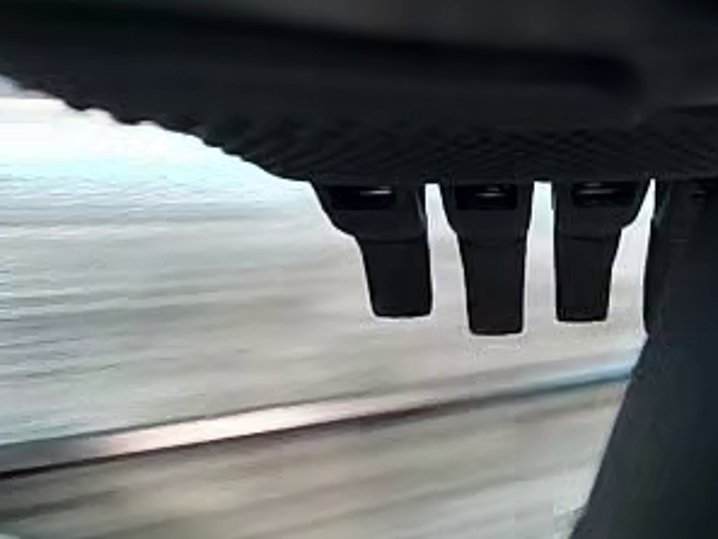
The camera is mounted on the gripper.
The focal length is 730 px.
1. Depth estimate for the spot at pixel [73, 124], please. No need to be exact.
About 0.78 m.
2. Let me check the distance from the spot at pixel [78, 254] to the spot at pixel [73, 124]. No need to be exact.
About 0.15 m.
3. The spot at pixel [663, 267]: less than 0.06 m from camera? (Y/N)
N.
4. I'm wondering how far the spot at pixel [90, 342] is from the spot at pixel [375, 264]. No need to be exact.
About 0.54 m.
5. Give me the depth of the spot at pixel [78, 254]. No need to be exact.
About 0.71 m.
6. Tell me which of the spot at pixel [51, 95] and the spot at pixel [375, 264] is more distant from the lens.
The spot at pixel [375, 264].
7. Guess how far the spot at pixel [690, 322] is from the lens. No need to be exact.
About 0.07 m.
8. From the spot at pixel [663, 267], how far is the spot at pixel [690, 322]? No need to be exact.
About 0.05 m.
